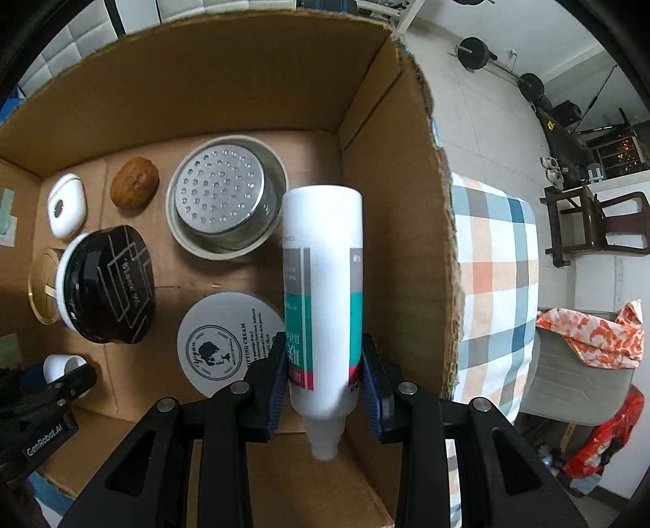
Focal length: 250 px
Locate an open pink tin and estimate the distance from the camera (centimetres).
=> Not in the image.
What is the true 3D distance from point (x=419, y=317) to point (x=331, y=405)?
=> 5.3 cm.
